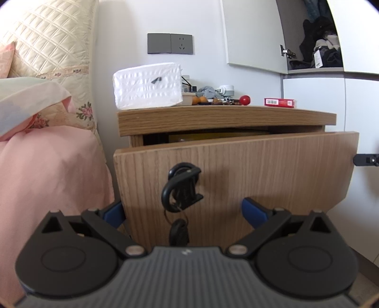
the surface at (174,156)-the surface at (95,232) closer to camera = the surface at (95,232)
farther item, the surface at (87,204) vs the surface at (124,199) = the surface at (87,204)
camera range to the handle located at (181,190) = 10 centimeters
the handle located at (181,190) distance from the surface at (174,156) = 2 centimeters
